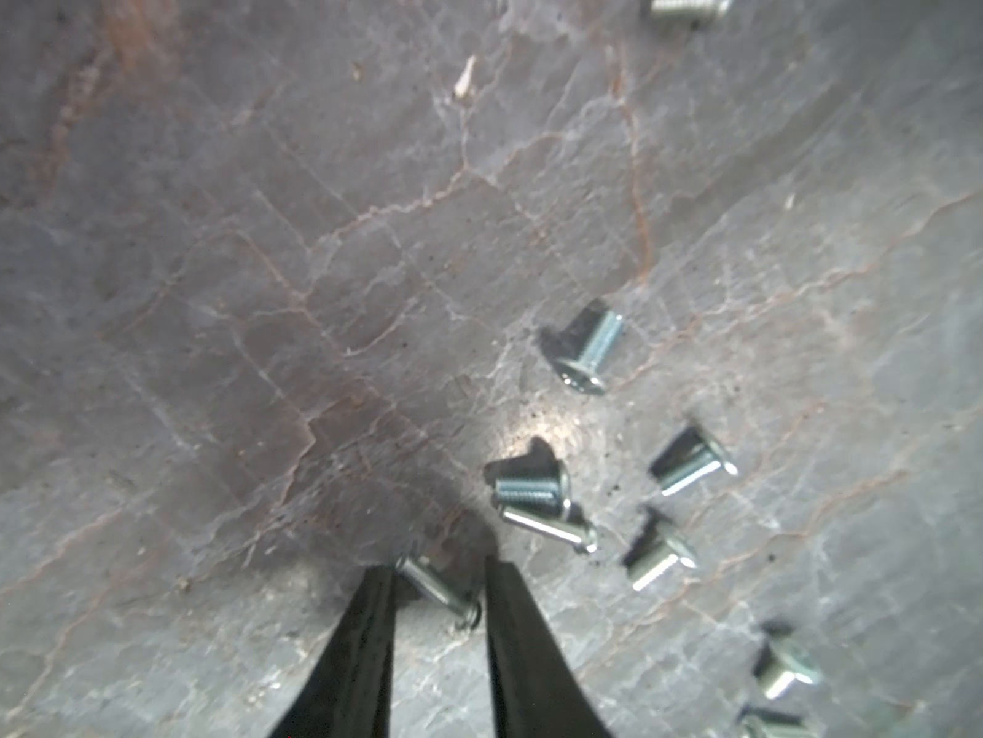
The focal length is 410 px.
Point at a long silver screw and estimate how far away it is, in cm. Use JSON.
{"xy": [671, 551], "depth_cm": 9.3}
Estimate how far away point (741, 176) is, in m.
0.083
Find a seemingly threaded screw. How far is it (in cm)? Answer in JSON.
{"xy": [516, 490], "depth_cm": 8.9}
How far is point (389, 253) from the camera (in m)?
0.079
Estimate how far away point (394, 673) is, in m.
0.101
